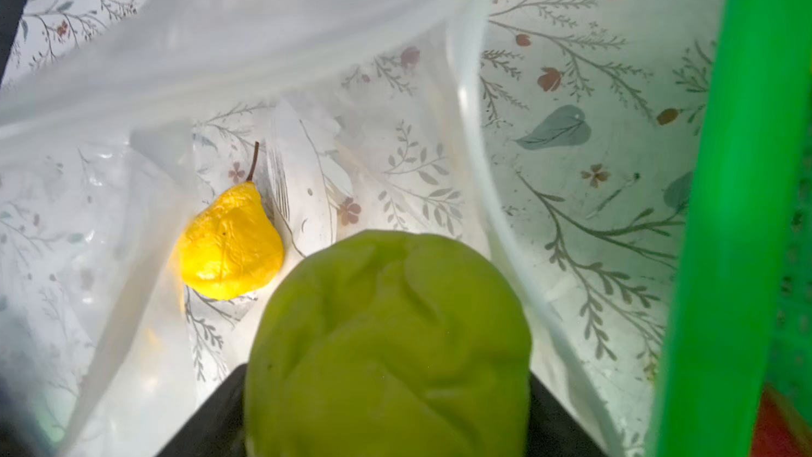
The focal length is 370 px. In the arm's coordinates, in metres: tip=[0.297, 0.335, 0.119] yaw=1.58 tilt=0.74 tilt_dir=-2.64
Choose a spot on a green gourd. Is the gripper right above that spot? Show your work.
Green gourd: pixel (389, 367)
Going straight down, the gripper lands at: (379, 385)
Offset right in the picture ≈ 0.012 m
Offset up in the picture ≈ 0.012 m
Picture right, in the arm's axes = (cos(yaw), sin(yaw)) = (cos(1.58), sin(1.58)) = (-0.009, 1.000)
Picture up, in the arm's axes = (-sin(yaw), cos(yaw)) = (-1.000, -0.009)
Move = offset right * picture right + offset up * picture up = 0.012 * (-0.009, 1.000) + 0.012 * (-1.000, -0.009) = (-0.012, 0.012) m
Target = tip + move = (0.297, 0.335) + (-0.012, 0.012) = (0.285, 0.347) m
Distance to move = sqrt((-0.012)^2 + 0.012^2) = 0.017 m
Lined up (within 0.02 m)? 0.017 < 0.02, so yes
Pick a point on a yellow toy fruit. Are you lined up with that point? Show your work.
Yellow toy fruit: pixel (229, 254)
Going straight down, the gripper lands at: (379, 385)
Offset right in the picture ≈ -0.117 m
Offset up in the picture ≈ 0.028 m
Picture right, in the arm's axes = (cos(yaw), sin(yaw)) = (cos(1.58), sin(1.58)) = (-0.009, 1.000)
Picture up, in the arm's axes = (-sin(yaw), cos(yaw)) = (-1.000, -0.009)
Move = offset right * picture right + offset up * picture up = -0.117 * (-0.009, 1.000) + 0.028 * (-1.000, -0.009) = (-0.027, -0.117) m
Target = tip + move = (0.297, 0.335) + (-0.027, -0.117) = (0.270, 0.218) m
Distance to move = sqrt((-0.027)^2 + (-0.117)^2) = 0.120 m
Lined up (within 0.02 m)? 0.120 >= 0.02, so no
